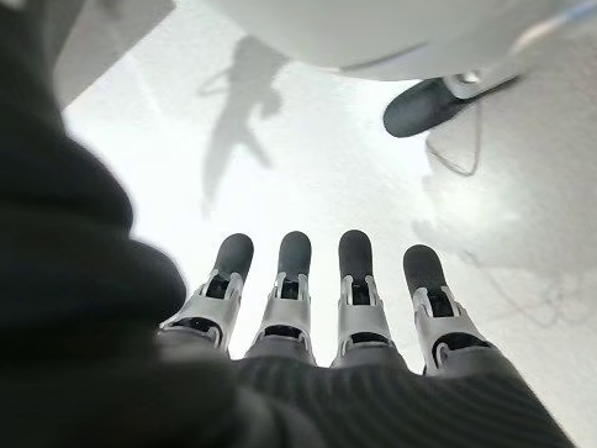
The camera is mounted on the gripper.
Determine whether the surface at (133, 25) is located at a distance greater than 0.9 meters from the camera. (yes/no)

no

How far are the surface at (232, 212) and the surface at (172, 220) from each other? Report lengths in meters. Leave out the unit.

0.113

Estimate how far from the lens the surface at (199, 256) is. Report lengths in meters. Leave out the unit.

0.615

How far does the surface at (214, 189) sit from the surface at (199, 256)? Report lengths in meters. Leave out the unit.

0.114

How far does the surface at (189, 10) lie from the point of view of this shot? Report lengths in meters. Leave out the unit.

0.598

